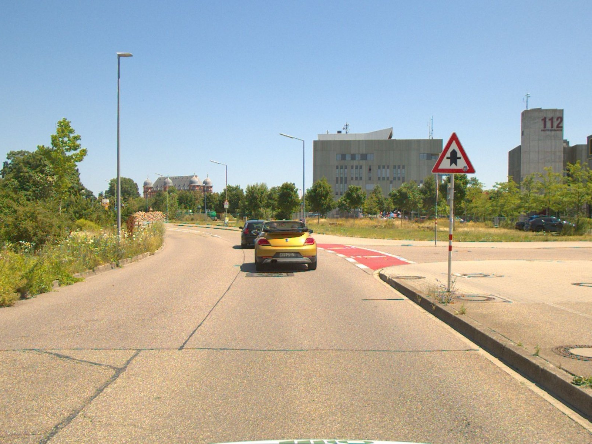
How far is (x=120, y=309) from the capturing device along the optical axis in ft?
32.7

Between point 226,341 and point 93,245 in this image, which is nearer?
point 226,341

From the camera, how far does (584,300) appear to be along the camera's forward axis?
9.74 m

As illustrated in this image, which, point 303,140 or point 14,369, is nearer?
point 14,369

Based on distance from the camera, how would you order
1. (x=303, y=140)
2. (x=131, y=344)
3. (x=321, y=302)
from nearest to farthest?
1. (x=131, y=344)
2. (x=321, y=302)
3. (x=303, y=140)

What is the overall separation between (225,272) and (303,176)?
40804mm

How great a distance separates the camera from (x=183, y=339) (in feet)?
23.9

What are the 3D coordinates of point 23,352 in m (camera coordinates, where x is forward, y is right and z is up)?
(6.70, -3.06, -1.40)

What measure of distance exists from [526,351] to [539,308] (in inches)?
110

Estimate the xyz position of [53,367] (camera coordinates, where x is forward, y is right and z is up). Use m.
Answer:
(6.07, -2.46, -1.40)

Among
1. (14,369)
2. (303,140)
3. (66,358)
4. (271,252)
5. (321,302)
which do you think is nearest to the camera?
(14,369)

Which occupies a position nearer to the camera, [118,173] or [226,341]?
[226,341]

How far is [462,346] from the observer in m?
7.16

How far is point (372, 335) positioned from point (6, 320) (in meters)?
5.52

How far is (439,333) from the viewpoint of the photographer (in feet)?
25.5

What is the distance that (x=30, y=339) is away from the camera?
7.47 meters

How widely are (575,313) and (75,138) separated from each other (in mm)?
23334

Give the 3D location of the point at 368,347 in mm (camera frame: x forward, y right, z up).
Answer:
(7093, 861, -1424)

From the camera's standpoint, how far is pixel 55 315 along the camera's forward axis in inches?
366

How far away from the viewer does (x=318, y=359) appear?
257 inches

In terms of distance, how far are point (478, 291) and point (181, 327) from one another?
5.66 m

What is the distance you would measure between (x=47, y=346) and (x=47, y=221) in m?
14.7

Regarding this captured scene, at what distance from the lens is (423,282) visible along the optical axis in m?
12.3
